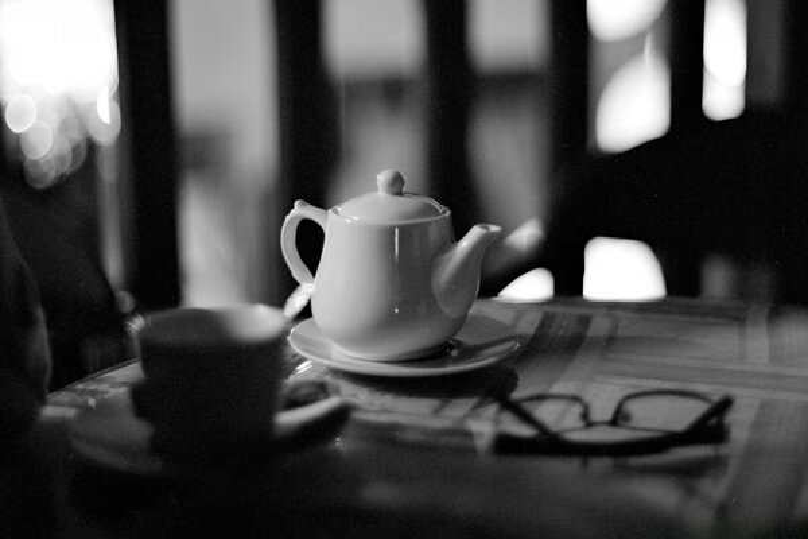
The ceramic cup: how wide, in metres?
Answer: My estimate is 0.093 metres.
Width across the white teapot, please. (Unit: metres)
Answer: It measures about 0.133 metres.
Guess the length of the teapot lid. (Unit: metres)
Answer: That's around 0.073 metres.
